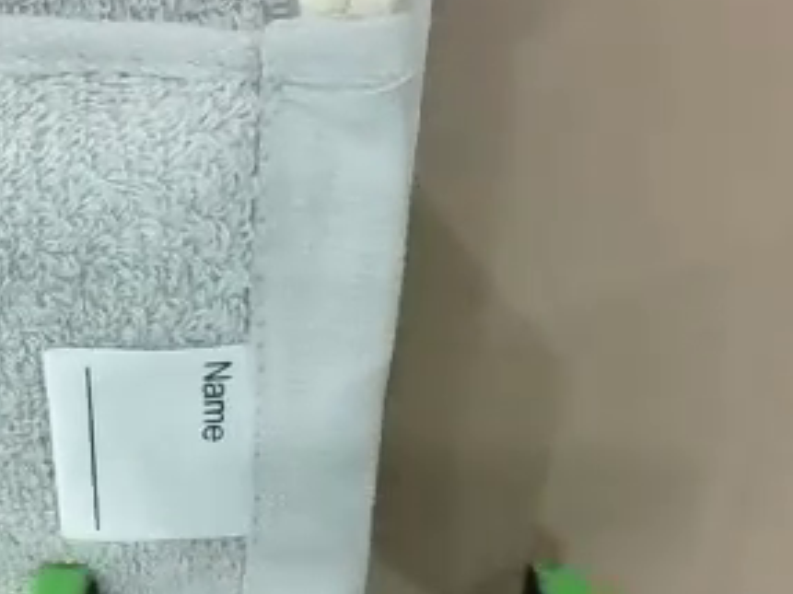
the white label measured width: 1.1 inches
lens-to-white label distance: 5.3 inches
